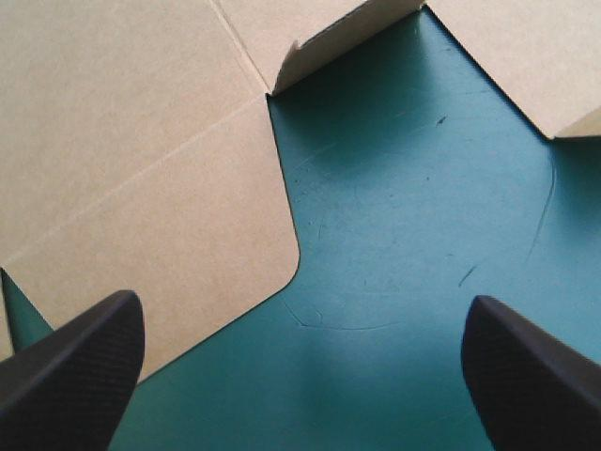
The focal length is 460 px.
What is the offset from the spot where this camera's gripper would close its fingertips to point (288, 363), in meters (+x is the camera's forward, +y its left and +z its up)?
(0.092, 0.006, -0.041)

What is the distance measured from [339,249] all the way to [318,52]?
0.309 feet

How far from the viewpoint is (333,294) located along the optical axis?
219mm

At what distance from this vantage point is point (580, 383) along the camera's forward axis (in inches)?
3.15

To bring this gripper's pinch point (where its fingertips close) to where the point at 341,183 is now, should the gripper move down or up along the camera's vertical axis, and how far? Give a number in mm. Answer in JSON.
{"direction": "up", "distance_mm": 42}

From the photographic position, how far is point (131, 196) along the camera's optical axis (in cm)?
25.7

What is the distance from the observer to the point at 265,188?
0.791 feet

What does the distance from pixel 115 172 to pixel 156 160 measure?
25 mm

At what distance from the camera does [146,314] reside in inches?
9.29

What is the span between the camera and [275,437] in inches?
8.15

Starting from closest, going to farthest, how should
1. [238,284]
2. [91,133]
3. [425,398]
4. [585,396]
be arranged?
[585,396]
[425,398]
[238,284]
[91,133]

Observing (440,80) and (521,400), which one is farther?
(440,80)

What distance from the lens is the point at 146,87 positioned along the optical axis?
27.6 cm

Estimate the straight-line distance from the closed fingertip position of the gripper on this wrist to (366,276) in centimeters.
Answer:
10.0

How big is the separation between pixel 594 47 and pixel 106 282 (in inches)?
10.69

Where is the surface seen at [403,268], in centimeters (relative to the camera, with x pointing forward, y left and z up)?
(21.5, -4.8, -3.0)

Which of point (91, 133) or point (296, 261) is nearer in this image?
point (296, 261)

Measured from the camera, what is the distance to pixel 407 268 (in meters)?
0.215

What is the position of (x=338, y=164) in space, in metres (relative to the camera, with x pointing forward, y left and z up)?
(0.237, -0.020, 0.020)

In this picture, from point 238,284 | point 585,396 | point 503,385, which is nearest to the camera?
point 585,396

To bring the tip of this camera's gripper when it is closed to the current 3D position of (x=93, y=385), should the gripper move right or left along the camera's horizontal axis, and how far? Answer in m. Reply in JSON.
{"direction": "left", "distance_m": 0.044}

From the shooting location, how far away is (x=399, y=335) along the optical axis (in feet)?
0.680

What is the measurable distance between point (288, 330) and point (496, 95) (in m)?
0.153

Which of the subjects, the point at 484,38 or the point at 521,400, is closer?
the point at 521,400

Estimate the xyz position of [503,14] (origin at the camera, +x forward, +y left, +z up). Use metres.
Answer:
(0.242, -0.105, 0.098)

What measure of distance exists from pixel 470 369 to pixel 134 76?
246 millimetres

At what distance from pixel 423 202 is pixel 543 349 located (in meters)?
0.134
